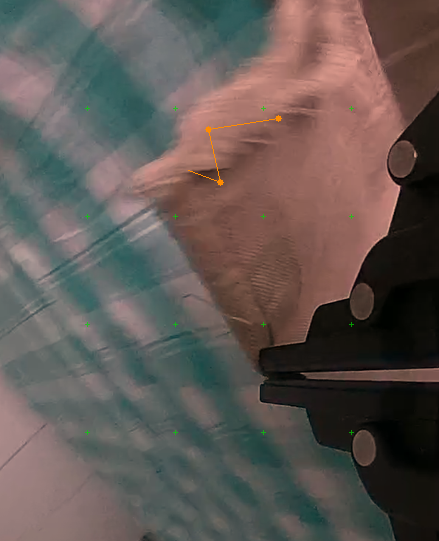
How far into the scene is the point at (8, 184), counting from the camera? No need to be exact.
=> 63 centimeters
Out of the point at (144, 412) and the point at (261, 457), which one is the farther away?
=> the point at (144, 412)
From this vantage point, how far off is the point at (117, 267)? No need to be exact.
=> 62 centimeters
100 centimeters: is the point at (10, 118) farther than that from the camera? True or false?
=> false
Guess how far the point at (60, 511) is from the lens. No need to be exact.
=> 202 centimeters
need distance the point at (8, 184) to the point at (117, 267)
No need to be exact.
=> 22 centimeters
